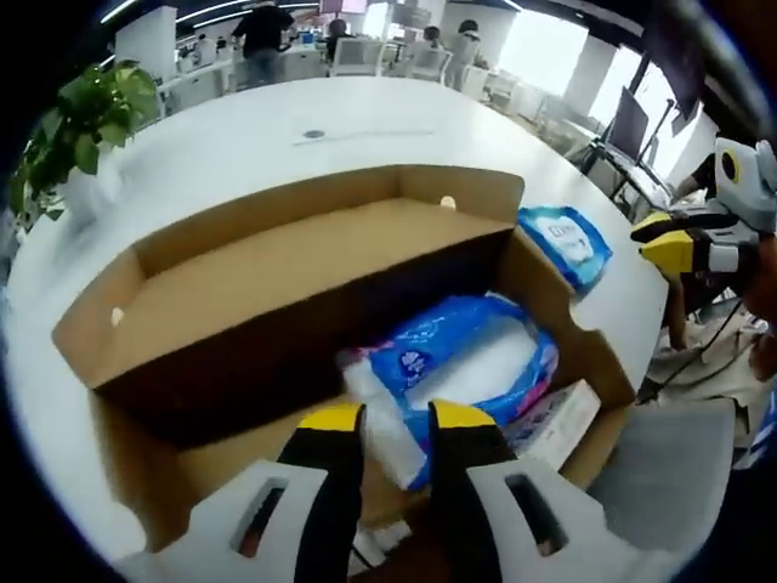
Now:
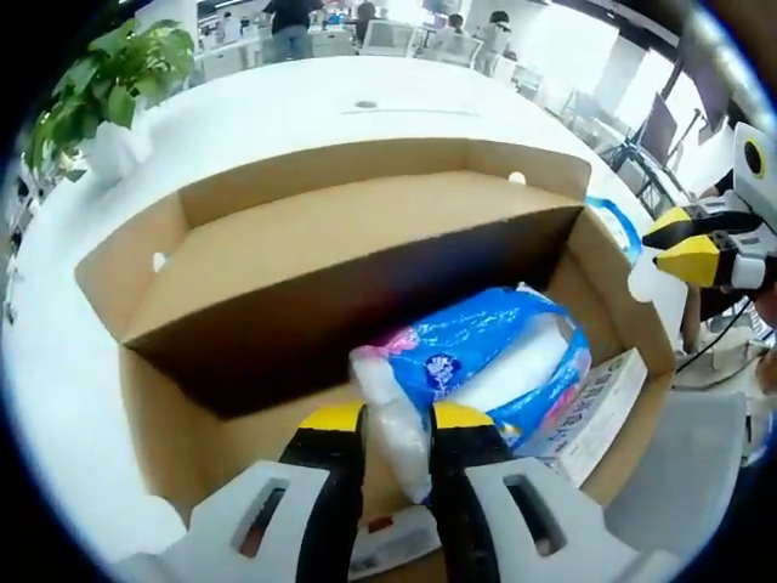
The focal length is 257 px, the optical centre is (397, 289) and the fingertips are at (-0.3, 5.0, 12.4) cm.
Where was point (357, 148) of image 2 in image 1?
[289, 191]
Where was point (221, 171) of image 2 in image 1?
[173, 223]
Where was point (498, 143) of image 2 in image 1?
[430, 167]
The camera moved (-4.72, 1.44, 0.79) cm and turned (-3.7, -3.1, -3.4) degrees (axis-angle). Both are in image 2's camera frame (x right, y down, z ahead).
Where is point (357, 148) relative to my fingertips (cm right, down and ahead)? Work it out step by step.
Match in image 1: (289, 191)
Lens distortion: too large to triangulate
Depth ≈ 20.7 cm
Right of the camera ≈ -3.7 cm
Down from the camera ≈ -12.8 cm
From the fingertips = (right, down, depth) - fingertips = (-3.7, -12.8, 20.7) - (-0.3, 5.0, 12.4) = (-3.4, -17.8, 8.3) cm
Would closing now pinch that exact spot? no
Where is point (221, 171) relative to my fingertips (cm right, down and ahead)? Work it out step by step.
Match in image 1: (173, 223)
Lens distortion: too large to triangulate
Depth ≈ 16.0 cm
Right of the camera ≈ -14.7 cm
Down from the camera ≈ -9.8 cm
From the fingertips = (right, down, depth) - fingertips = (-14.7, -9.8, 16.0) - (-0.3, 5.0, 12.4) = (-14.4, -14.8, 3.6) cm
Would closing now pinch that exact spot? no
